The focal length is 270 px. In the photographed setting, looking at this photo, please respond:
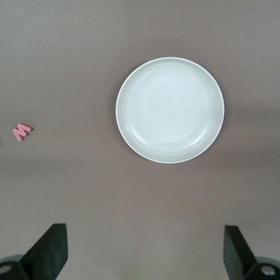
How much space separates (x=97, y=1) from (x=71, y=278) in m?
0.598

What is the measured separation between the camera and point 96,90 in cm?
50.5

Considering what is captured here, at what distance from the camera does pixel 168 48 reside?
472 millimetres

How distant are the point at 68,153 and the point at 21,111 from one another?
11.7 cm

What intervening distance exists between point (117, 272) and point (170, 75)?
1.513ft

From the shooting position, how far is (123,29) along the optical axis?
468 mm

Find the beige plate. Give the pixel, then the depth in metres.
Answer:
(169, 109), 0.501 metres

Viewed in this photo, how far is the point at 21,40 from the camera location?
19.20 inches

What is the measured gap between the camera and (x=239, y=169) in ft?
1.738

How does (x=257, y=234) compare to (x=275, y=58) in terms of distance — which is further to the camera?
(x=257, y=234)

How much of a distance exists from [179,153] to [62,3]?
33.8 cm

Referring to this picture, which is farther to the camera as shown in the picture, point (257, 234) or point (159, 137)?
point (257, 234)

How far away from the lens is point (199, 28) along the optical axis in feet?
1.500

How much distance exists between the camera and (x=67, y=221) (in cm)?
59.8

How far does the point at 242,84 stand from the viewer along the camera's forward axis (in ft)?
1.572

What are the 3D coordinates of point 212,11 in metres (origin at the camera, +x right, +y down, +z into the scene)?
(0.126, -0.223, 0.447)

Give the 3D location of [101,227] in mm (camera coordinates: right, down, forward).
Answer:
(-83, 189, 596)

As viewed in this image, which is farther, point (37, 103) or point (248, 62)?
point (37, 103)
